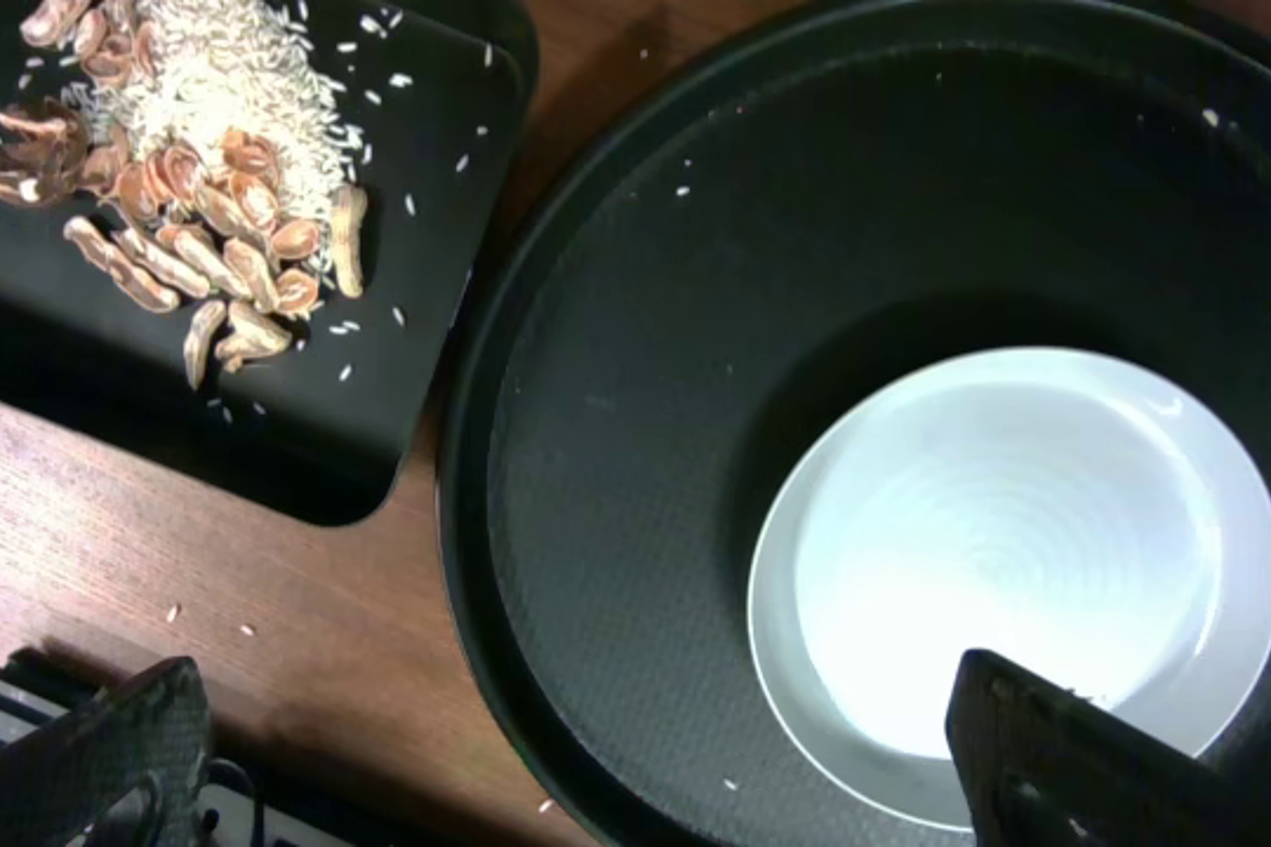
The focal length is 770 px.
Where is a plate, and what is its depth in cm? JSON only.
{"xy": [1020, 587], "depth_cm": 29.5}
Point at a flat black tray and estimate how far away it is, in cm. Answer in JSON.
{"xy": [420, 354], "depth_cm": 29.4}
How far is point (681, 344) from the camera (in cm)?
28.6
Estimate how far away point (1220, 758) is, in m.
0.301
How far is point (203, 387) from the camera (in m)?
0.301
